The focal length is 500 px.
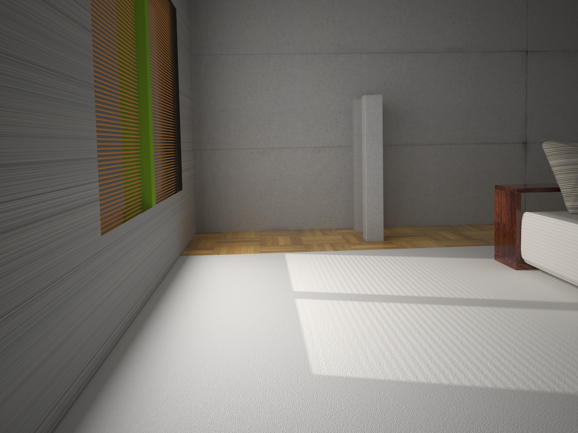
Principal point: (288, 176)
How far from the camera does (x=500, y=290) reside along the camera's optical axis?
12.4 feet

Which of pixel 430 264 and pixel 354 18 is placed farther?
pixel 354 18

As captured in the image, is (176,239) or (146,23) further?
(176,239)

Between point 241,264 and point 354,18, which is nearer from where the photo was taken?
point 241,264

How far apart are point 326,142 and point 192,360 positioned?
4.31m

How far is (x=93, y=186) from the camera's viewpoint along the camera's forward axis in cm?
256

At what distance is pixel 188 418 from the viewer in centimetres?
208

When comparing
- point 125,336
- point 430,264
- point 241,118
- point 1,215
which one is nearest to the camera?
point 1,215

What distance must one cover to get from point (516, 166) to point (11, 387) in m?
6.53

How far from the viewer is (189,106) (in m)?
6.13

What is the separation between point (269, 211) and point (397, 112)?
215 centimetres

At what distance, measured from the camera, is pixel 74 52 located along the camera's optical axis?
7.63 ft

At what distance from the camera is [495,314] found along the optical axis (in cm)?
324

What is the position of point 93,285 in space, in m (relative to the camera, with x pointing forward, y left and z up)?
(2.52, 0.98, -0.55)

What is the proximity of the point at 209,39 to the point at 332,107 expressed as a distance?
1.81m

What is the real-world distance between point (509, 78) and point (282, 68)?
3045 mm

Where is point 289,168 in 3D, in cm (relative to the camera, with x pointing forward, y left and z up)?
(657, 0, 11)

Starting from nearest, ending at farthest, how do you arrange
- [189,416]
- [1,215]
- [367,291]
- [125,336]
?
[1,215] < [189,416] < [125,336] < [367,291]

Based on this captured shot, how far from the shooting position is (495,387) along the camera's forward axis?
7.54 feet

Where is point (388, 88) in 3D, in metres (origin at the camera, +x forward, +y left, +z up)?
(6.58, -1.31, 1.16)

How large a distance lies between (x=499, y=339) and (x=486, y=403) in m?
0.78

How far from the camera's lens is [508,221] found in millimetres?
4446

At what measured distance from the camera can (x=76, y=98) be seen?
2340 mm
